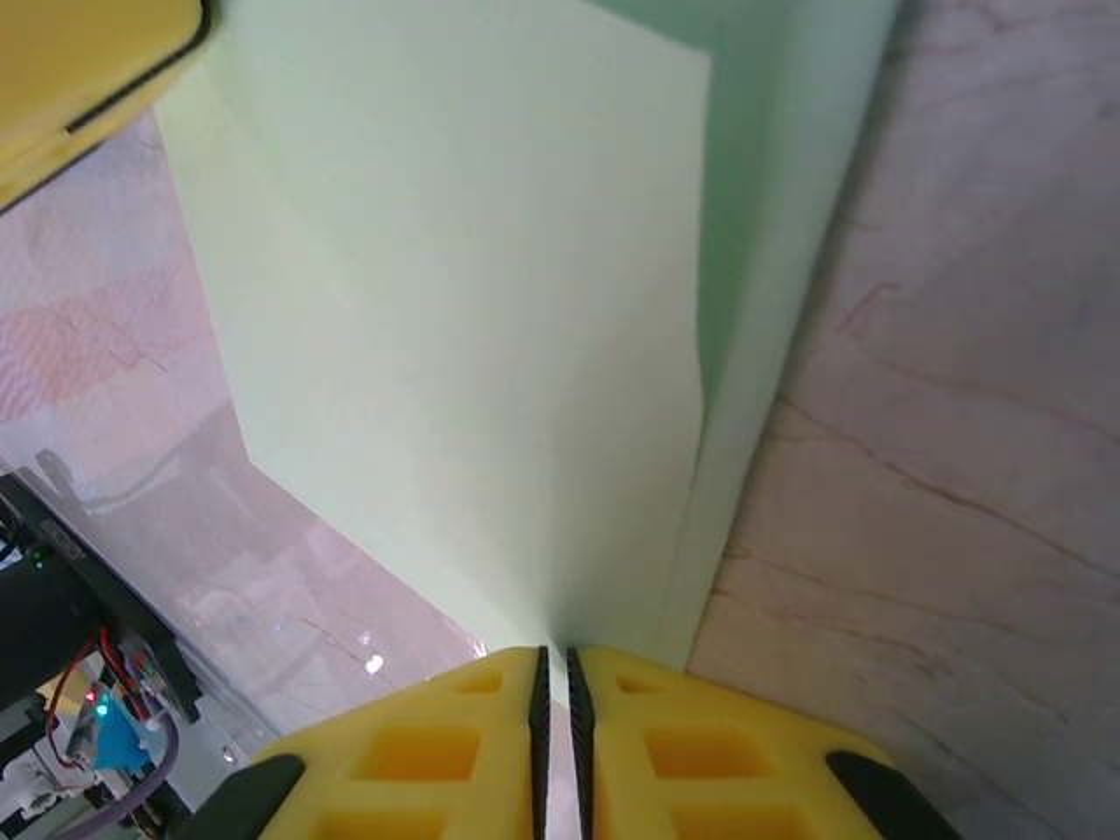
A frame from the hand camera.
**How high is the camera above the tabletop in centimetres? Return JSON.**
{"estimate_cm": 4.7}

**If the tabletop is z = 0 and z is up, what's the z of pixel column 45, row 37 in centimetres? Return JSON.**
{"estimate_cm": 2.0}

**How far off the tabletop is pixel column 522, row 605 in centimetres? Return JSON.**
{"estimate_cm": 0.0}

